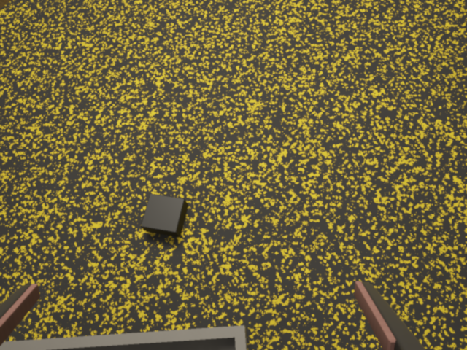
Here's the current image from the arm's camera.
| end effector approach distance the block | 197 millimetres. |
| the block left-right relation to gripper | Left. |
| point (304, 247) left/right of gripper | Right. |
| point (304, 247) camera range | 311 millimetres. |
